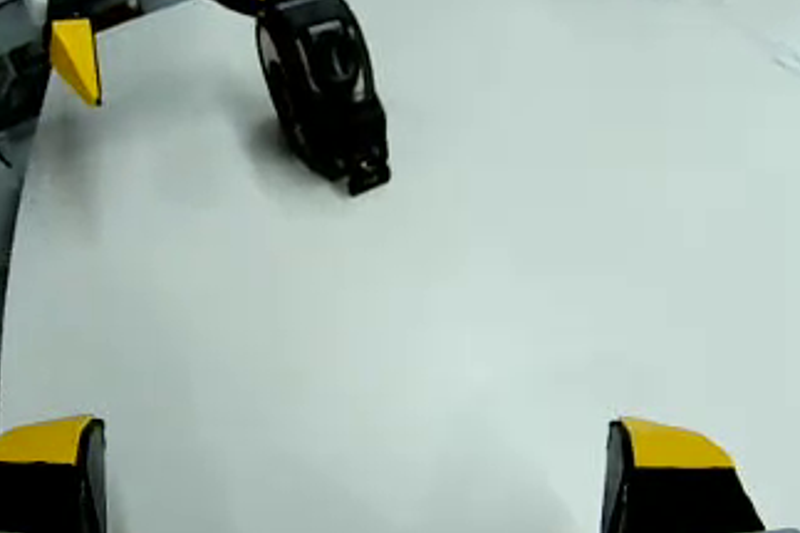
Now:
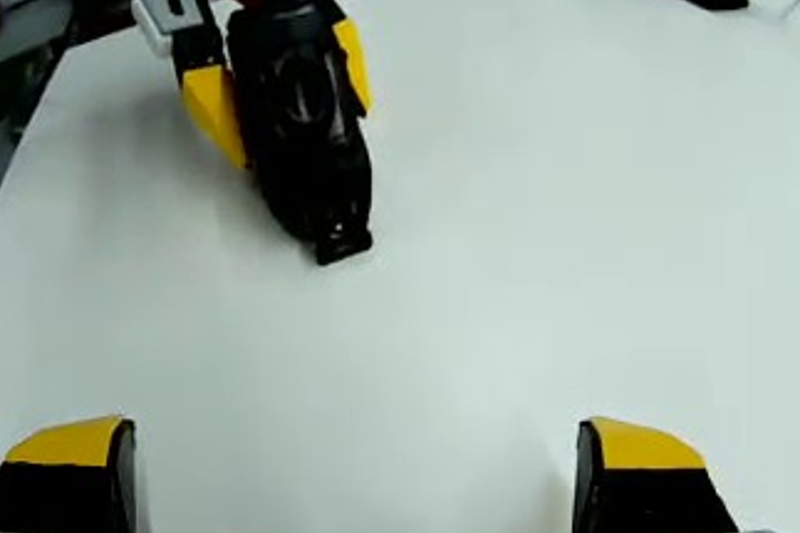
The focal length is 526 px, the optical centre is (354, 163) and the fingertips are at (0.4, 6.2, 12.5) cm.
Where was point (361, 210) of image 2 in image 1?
[381, 152]
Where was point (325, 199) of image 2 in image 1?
[351, 144]
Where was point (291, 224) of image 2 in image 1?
[320, 169]
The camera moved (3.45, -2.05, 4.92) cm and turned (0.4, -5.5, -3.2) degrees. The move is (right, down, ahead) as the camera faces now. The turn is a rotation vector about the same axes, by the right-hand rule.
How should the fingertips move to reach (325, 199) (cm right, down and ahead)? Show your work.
Match in image 1: (351, 144)
Lens distortion: small
Without the rotation = (351, 144) rotated by (-0.4, 5.5, 3.2) degrees = (403, 149)
Shift in x = 403 - 325 = 78 px
Pixels from centre = 403 - 354 = 49 px
Depth = (focal length * move right - pixels from centre * move ahead) / shift = (526 * 3.45 - 49 * 4.92) / 78 = (1814.7 - 241.08) / 78 = 1573.62 / 78 = 20.2 cm
Right of the camera = (x - centre x) * depth / focal length = (325 - 354) * 20.2 / 526 = -1.1 cm
Down from the camera = (y - centre y) * depth / focal length = (199 - 163) * 20.2 / 526 = 1.4 cm
Offset = (right, down, depth) - fingertips = (-1.1, 1.4, 20.2) - (0.4, 6.2, 12.5) = (-1.5, -4.8, 7.7) cm
Between the fingers? no
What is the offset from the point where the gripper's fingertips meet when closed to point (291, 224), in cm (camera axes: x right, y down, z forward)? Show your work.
Match in image 1: (320, 169)
Lens distortion: small
Without the rotation = (320, 169) rotated by (-0.4, 5.5, 3.2) degrees = (370, 172)
Shift in x = 370 - 291 = 79 px
Pixels from centre = 370 - 354 = 16 px
Depth = (focal length * move right - pixels from centre * move ahead) / shift = (526 * 3.45 - 16 * 4.92) / 79 = (1814.7 - 78.72) / 79 = 1735.98 / 79 = 22.0 cm
Right of the camera = (x - centre x) * depth / focal length = (291 - 354) * 22.0 / 526 = -2.6 cm
Down from the camera = (y - centre y) * depth / focal length = (224 - 163) * 22.0 / 526 = 2.6 cm
Offset = (right, down, depth) - fingertips = (-2.6, 2.6, 22.0) - (0.4, 6.2, 12.5) = (-3.0, -3.6, 9.5) cm
Between the fingers? no
